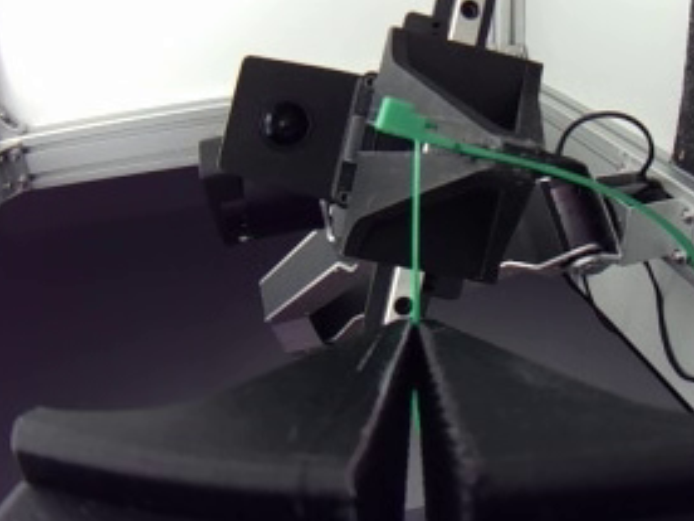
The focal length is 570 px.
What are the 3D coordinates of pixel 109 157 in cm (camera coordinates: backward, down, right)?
(-71.8, -12.9, -32.4)

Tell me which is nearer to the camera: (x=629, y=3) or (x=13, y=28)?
(x=629, y=3)

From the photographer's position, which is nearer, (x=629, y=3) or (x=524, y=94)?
(x=524, y=94)

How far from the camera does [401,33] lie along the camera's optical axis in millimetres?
158

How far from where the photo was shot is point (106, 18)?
2.168ft

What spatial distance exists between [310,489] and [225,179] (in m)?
0.216

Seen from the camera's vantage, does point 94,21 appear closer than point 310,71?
No

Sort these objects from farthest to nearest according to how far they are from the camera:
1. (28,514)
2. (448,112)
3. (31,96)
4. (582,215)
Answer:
1. (31,96)
2. (582,215)
3. (448,112)
4. (28,514)

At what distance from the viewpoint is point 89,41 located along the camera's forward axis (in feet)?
2.202

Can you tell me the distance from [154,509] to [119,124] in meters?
0.736

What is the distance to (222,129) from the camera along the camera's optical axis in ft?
2.386

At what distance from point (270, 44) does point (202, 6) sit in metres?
0.106

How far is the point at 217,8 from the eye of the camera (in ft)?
2.239

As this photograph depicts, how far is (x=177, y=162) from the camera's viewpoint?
2.423ft

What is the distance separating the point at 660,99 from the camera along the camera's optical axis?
1.538 ft

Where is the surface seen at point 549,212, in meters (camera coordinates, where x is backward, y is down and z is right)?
(-0.442, -0.037, 0.163)

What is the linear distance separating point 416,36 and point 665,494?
0.486 feet

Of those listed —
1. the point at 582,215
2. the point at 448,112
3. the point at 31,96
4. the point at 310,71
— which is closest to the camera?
the point at 448,112

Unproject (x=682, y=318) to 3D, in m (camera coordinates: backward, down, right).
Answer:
(-0.497, 0.067, 0.329)

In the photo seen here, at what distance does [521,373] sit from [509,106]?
4.32 inches

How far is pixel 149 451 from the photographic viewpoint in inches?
1.67

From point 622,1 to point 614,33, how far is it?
0.039 m

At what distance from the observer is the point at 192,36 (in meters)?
0.695
